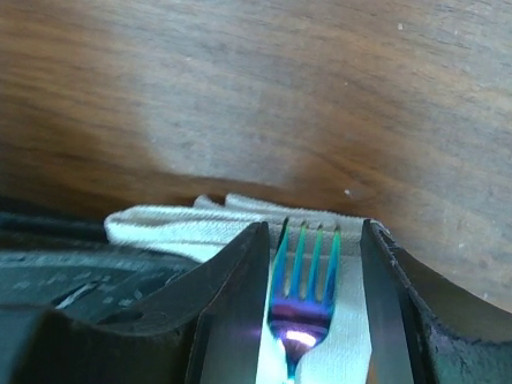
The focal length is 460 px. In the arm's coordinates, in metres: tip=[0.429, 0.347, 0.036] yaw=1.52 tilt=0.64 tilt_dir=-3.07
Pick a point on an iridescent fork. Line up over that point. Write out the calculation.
Iridescent fork: pixel (311, 292)
Going straight down, the gripper lands at: (317, 219)
Offset right in the picture ≈ -0.002 m
Offset up in the picture ≈ -0.024 m
Picture right, in the arm's axes = (cos(yaw), sin(yaw)) = (cos(1.52), sin(1.52)) = (0.051, 0.999)
Picture up, in the arm's axes = (-sin(yaw), cos(yaw)) = (-0.999, 0.051)
Move = offset right × picture right + offset up × picture up = -0.002 × (0.051, 0.999) + (-0.024) × (-0.999, 0.051) = (0.024, -0.003) m
Goal = tip + move = (0.429, 0.347) + (0.024, -0.003) = (0.453, 0.344) m
Length of the move = √(0.024² + (-0.003)²) = 0.024 m
Lined up to begin with (within 0.02 m)? 0.024 ≥ 0.02, so no
